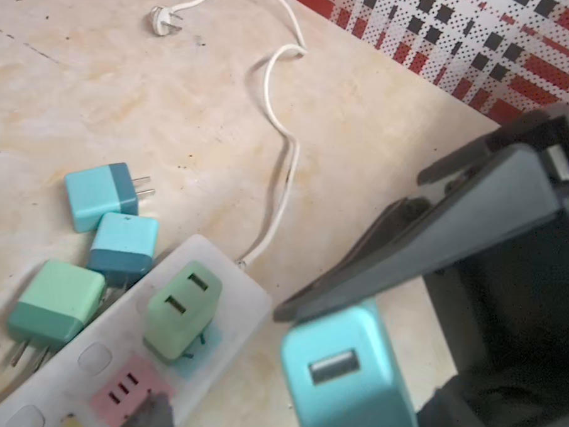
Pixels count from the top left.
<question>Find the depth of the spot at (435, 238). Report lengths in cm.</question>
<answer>~11.1 centimeters.</answer>
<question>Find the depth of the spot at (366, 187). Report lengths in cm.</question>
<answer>~43.7 centimeters.</answer>
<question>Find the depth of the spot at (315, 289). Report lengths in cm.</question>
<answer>~11.0 centimeters.</answer>
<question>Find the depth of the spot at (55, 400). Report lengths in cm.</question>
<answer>~24.5 centimeters.</answer>
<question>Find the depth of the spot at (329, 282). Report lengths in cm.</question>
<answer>~11.0 centimeters.</answer>
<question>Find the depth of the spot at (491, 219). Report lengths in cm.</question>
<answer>~11.2 centimeters.</answer>
